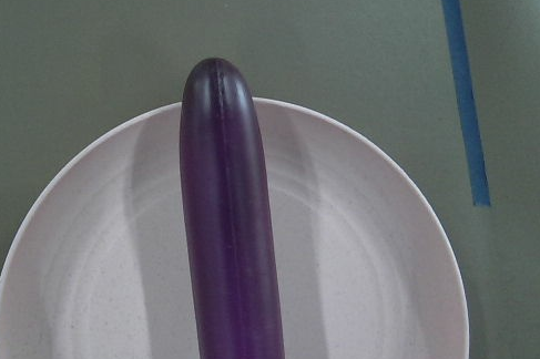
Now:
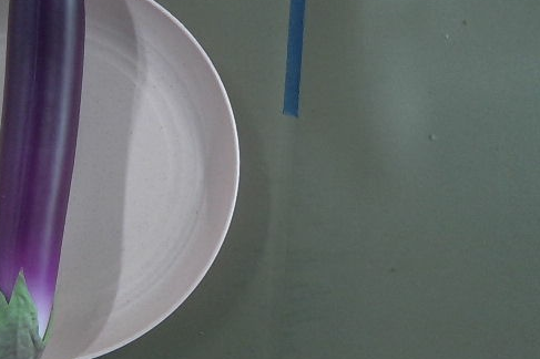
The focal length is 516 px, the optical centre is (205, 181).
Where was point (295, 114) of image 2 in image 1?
[487, 204]
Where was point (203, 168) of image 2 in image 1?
[408, 291]
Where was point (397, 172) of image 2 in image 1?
out of view
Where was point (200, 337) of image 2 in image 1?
out of view
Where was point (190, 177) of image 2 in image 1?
[393, 304]
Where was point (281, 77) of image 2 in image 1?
[462, 163]
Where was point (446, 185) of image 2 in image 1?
out of view
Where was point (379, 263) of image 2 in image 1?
out of view
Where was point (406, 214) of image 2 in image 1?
out of view
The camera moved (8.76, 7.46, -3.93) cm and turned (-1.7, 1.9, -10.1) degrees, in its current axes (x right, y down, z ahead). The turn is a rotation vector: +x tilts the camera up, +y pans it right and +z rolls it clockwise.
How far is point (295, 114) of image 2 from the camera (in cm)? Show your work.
Match in image 1: (487, 204)
Lens distortion: small
Corrected for the turn = (487, 204) rotated by (1.7, -1.9, 10.1) degrees = (458, 235)
Shift in x = 458 - 295 = 163 px
Pixels from centre = 458 - 205 = 253 px
Depth = (focal length × move right - pixels from centre × move ahead) / shift = (516 × 8.76 - 253 × (-3.93)) / 163 = (4520.16 - (-994.29)) / 163 = 5514.45 / 163 = 33.8 cm
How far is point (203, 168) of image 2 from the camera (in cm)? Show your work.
Match in image 1: (408, 291)
Lens distortion: small
Corrected for the turn = (408, 291) rotated by (1.7, -1.9, 10.1) degrees = (367, 306)
Shift in x = 367 - 203 = 164 px
Pixels from centre = 367 - 205 = 162 px
Depth = (focal length × move right - pixels from centre × move ahead) / shift = (516 × 8.76 - 162 × (-3.93)) / 164 = (4520.16 - (-636.66)) / 164 = 5156.82 / 164 = 31.4 cm
